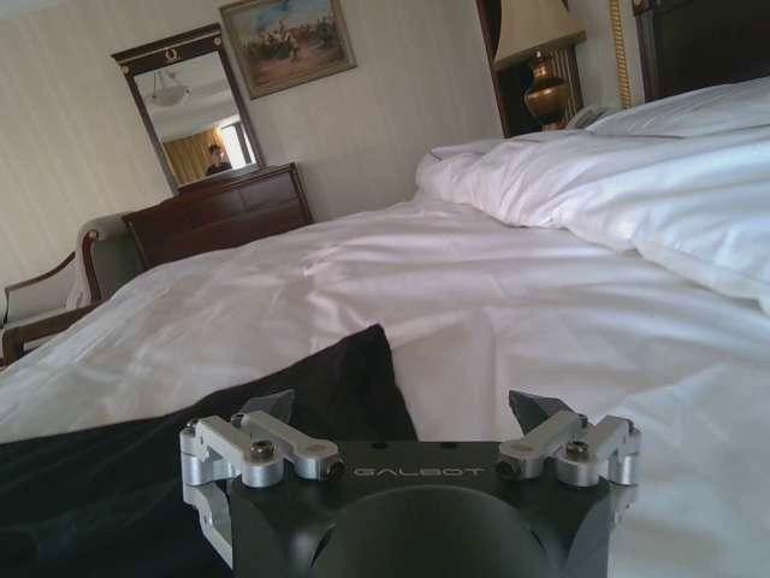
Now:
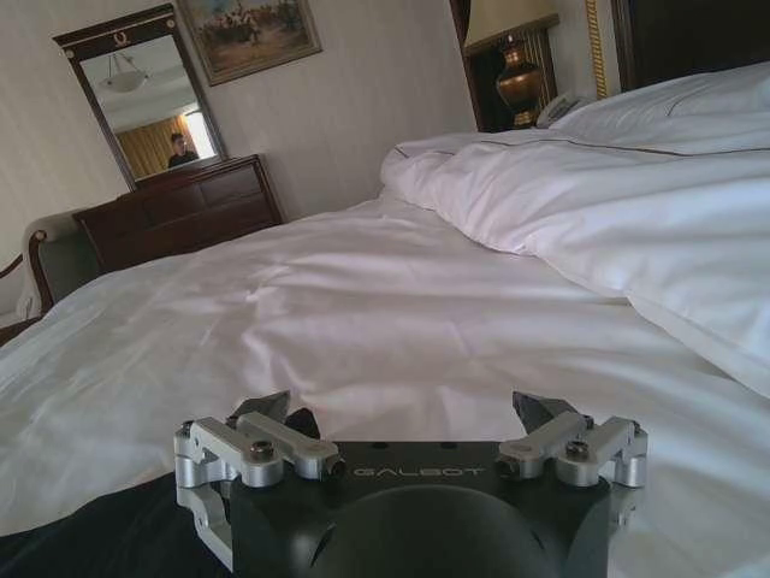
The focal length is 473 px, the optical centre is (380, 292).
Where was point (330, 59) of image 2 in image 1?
[364, 74]
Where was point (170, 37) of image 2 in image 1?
[216, 54]
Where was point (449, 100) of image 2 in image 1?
[477, 113]
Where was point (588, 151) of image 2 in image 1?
[607, 138]
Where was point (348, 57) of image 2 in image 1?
[381, 72]
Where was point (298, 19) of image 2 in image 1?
[335, 37]
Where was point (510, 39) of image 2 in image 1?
[539, 54]
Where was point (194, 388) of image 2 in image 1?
[272, 331]
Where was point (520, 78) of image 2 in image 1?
[548, 91]
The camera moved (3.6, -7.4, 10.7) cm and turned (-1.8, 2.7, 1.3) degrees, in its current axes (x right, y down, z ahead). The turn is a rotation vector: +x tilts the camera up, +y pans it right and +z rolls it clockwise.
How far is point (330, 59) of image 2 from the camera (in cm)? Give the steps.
In image 1: (364, 74)
Lens distortion: small
With the camera's turn undone = (364, 74) rotated by (1.8, -2.7, -1.3) degrees = (336, 56)
Disparity in x = 336 - 330 = 6 px, too small to triangulate
Depth by eye ≈ 321.4 cm
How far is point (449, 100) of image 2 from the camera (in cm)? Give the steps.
In image 1: (477, 113)
Lens distortion: small
With the camera's turn undone = (477, 113) rotated by (1.8, -2.7, -1.3) degrees = (451, 95)
Disparity in y = 95 - 100 = -5 px, too small to triangulate
Depth by eye ≈ 341.1 cm
